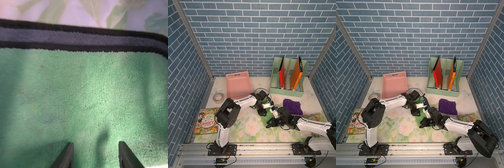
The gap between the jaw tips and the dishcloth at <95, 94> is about four centimetres.
